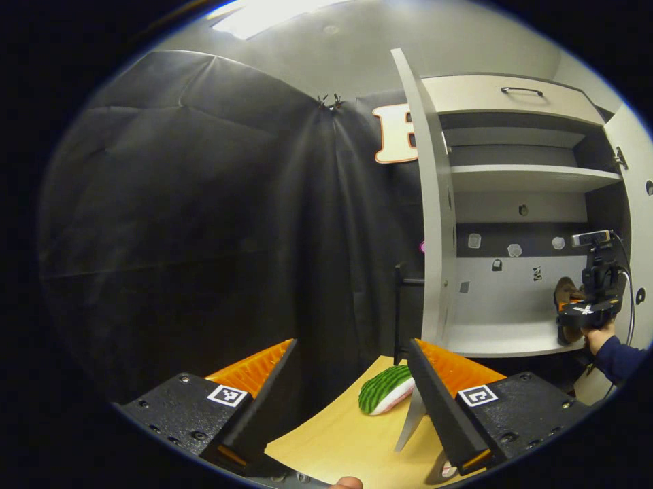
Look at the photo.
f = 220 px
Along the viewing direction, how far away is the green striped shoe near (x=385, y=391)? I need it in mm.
558 mm
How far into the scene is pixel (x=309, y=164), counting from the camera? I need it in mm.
851 mm
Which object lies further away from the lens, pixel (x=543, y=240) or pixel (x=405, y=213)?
pixel (x=405, y=213)
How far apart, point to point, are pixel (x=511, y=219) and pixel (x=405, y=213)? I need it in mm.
377 mm
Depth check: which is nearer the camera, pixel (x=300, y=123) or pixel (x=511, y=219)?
pixel (x=511, y=219)
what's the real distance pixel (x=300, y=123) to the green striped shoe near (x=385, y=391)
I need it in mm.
1233 mm
